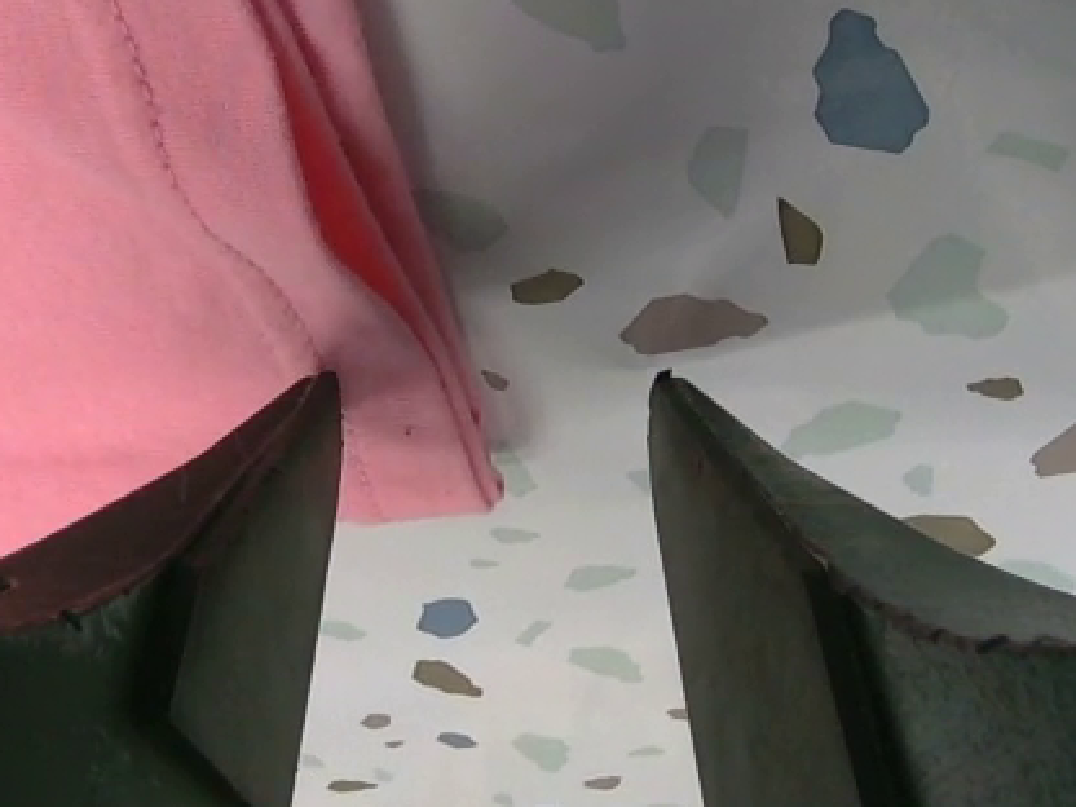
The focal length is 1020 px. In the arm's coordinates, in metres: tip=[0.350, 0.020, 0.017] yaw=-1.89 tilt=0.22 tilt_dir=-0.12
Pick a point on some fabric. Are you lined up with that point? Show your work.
Fabric: pixel (29, 184)
Going straight down, the gripper lands at: (495, 353)
Error right in the image ~ -0.062 m
Error up in the image ~ 0.033 m
Image right, in the arm's axes = (cos(yaw), sin(yaw)) = (cos(-1.89), sin(-1.89)) = (-0.314, -0.949)
Image up, in the arm's axes = (-sin(yaw), cos(yaw)) = (0.949, -0.314)
Move = error right * image right + error up * image up = -0.062 * (-0.314, -0.949) + 0.033 * (0.949, -0.314) = (0.051, 0.048) m
New position = tip + move = (0.350, 0.020) + (0.051, 0.048) = (0.401, 0.068) m
Distance to move = sqrt(0.051**2 + 0.048**2) = 0.070 m
Lined up (within 0.02 m)? 0.070 >= 0.02, so no
